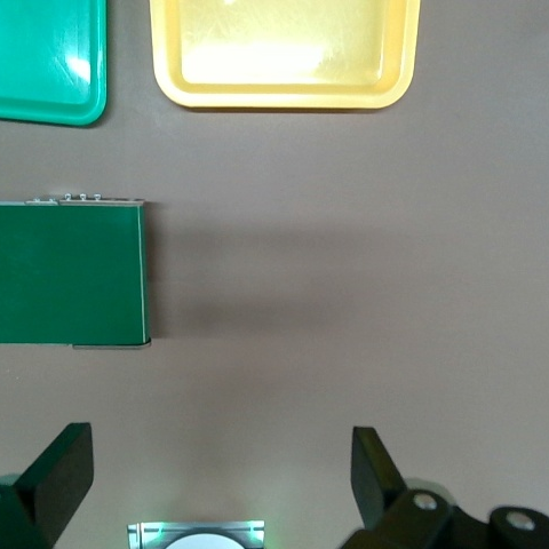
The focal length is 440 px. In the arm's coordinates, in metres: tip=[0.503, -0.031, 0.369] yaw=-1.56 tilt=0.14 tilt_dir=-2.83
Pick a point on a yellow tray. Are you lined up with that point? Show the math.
Yellow tray: pixel (261, 54)
Spot straight below the gripper: (229, 248)
Offset right in the picture ≈ 0.038 m
Offset up in the picture ≈ 0.209 m
Picture right, in the arm's axes = (cos(yaw), sin(yaw)) = (cos(-1.56), sin(-1.56)) = (0.011, -1.000)
Picture up, in the arm's axes = (-sin(yaw), cos(yaw)) = (1.000, 0.011)
Move = offset right · picture right + offset up · picture up = 0.038 · (0.011, -1.000) + 0.209 · (1.000, 0.011) = (0.209, -0.036) m
Goal = tip + move = (0.503, -0.031) + (0.209, -0.036) = (0.712, -0.067) m
Length of the move = √(0.209² + (-0.036)²) = 0.212 m
Lined up (within 0.02 m)? 0.212 ≥ 0.02, so no
